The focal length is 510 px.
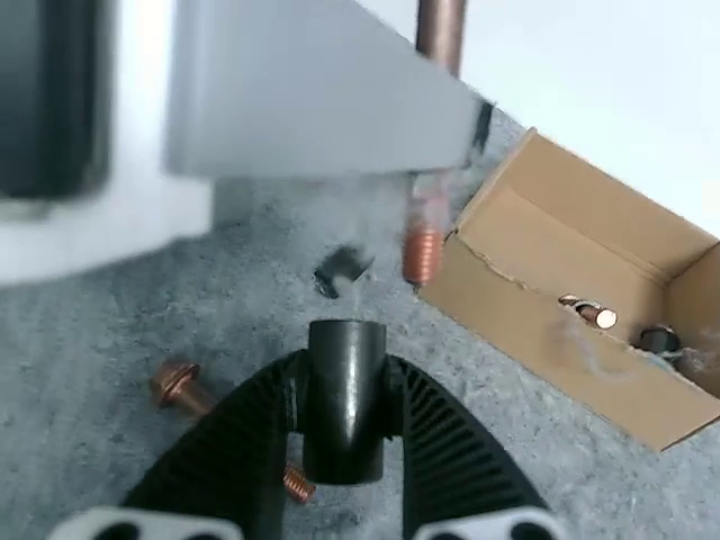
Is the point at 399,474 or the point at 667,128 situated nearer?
the point at 399,474

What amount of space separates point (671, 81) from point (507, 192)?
15.4 cm

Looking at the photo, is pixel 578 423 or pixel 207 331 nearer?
pixel 207 331

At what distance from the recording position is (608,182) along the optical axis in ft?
1.13

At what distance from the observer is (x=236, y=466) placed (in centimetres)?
8.7

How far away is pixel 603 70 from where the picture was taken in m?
0.41

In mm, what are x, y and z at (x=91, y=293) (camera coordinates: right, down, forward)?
(-120, 10, 218)

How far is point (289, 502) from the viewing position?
7.37 inches

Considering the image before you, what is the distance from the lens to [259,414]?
10.1 cm

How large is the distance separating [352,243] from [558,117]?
0.877 feet

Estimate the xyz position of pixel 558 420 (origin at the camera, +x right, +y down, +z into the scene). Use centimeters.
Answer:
(9.2, 7.4, 25.2)

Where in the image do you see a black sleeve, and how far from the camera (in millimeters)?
(343, 416), 115 millimeters

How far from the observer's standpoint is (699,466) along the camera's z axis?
0.26 m

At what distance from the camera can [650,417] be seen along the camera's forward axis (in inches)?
9.72

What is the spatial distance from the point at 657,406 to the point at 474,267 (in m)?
0.11

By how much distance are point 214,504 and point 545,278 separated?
0.28 meters

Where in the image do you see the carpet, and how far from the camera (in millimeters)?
(135, 305), 220 millimeters

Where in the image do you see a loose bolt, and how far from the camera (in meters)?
[178, 386], 0.194 meters

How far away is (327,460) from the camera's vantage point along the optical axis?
0.374 feet

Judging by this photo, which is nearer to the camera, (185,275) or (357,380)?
(357,380)
